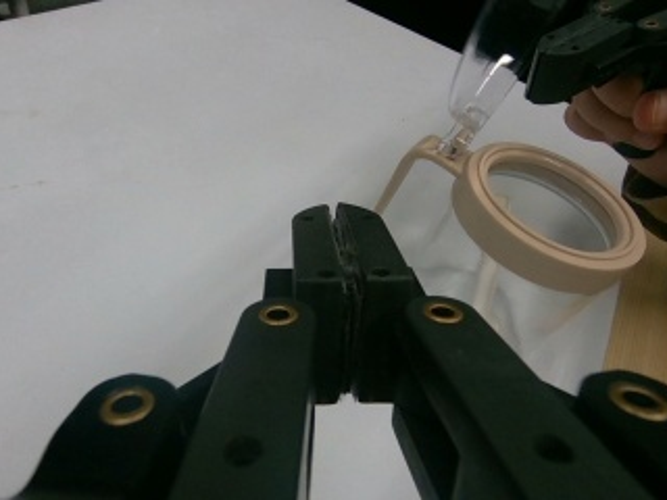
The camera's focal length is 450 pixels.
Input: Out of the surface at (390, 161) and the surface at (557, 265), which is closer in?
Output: The surface at (557, 265).
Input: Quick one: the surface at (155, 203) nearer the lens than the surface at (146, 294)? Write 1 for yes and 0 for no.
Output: 0
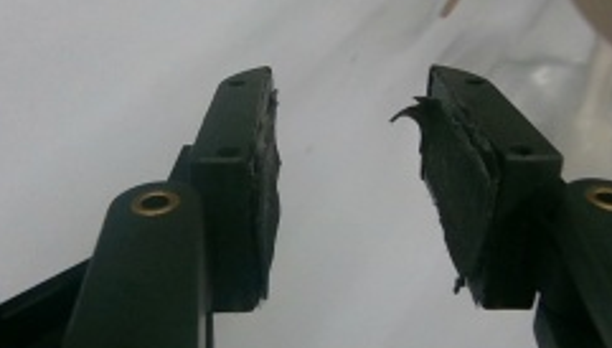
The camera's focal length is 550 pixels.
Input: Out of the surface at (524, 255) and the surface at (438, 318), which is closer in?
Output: The surface at (524, 255).
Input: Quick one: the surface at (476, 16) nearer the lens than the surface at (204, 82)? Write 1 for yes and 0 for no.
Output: 0
